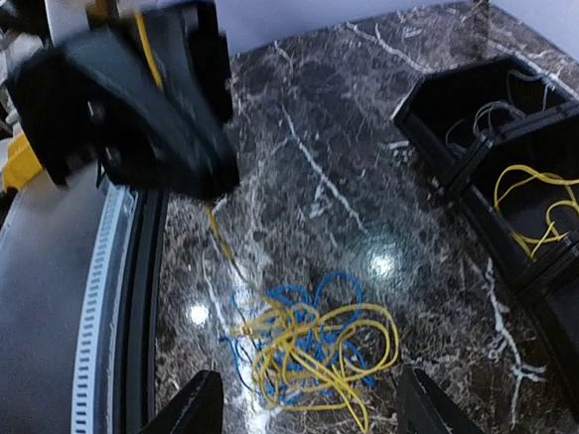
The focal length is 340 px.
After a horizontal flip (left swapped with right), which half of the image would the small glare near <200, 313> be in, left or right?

right

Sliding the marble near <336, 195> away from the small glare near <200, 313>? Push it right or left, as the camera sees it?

right

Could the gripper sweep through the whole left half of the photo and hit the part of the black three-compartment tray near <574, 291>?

no

